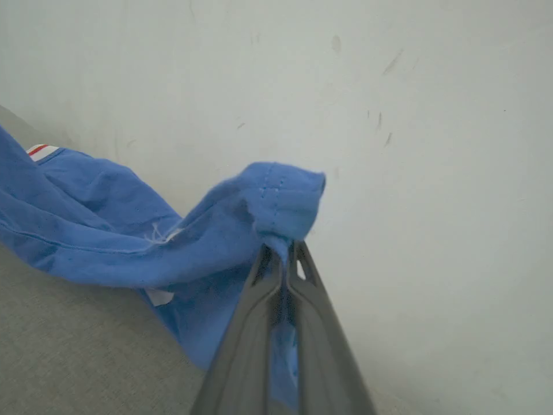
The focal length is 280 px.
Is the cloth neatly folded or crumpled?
Crumpled
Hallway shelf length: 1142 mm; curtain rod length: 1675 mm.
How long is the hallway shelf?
The hallway shelf is 1142 mm long.
Give me the range from the camera to the point at (423,109). Measure in millimeters. Just the number.
259
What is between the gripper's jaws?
Blue fabric
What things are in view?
Blue cloth, gripper, pale wall, grey surface
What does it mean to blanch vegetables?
Boil briefly, then chill in ice water
